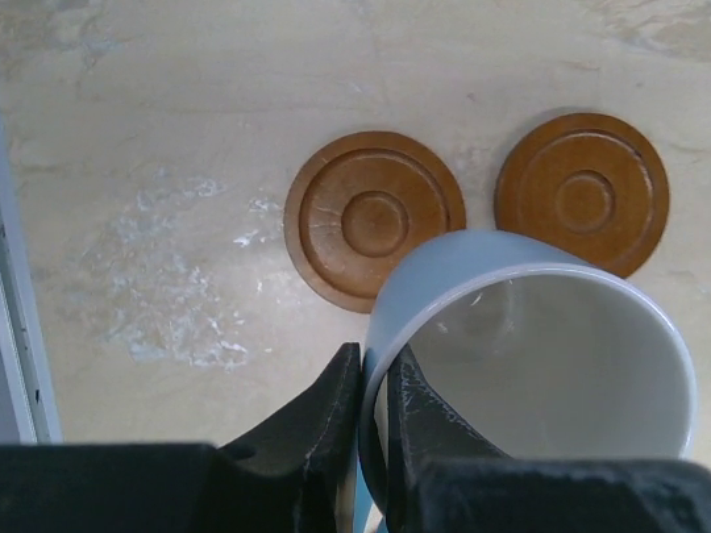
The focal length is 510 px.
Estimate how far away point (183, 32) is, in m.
0.300
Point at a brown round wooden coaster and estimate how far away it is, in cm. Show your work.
Position in the image: (581, 187)
Opposite edges: (510, 154), (667, 216)
Apparent size = √((667 − 510)² + (216 − 154)²) = 169 px
Actual size ≈ 10.7 cm
Depth = focal length × actual size / apparent size = 510 × 10.7 / 169 = 32.3 cm
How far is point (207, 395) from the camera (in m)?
0.323
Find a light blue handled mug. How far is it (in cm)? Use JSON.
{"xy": [558, 361], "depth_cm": 18.8}
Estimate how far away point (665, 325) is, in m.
0.120
